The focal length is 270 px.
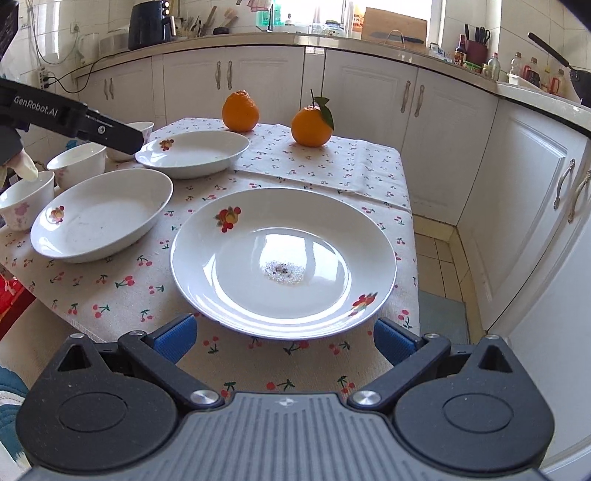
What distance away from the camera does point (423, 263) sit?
1.122m

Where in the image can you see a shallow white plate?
(101,217)

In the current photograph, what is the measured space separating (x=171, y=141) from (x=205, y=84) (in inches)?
37.24

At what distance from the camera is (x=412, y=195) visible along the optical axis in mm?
1182

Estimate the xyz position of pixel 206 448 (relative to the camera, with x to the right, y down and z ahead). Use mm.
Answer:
(-14, 34, 38)

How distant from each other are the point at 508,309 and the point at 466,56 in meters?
1.283

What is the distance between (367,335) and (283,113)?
45.99 inches

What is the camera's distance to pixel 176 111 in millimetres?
1251

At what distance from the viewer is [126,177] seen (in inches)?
12.46

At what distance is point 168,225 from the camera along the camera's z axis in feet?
0.923

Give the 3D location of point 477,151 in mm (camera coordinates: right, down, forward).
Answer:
(839, -447, 934)

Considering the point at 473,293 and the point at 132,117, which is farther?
the point at 132,117

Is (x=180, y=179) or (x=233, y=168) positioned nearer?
(x=180, y=179)

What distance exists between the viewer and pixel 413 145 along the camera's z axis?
1037 millimetres

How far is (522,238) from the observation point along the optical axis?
595 millimetres

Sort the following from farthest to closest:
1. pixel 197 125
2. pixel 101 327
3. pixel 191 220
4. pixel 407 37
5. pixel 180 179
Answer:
pixel 407 37, pixel 197 125, pixel 180 179, pixel 191 220, pixel 101 327

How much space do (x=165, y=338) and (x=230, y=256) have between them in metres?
0.152

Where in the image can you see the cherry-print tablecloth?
(303, 162)

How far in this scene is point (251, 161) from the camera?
0.430 metres
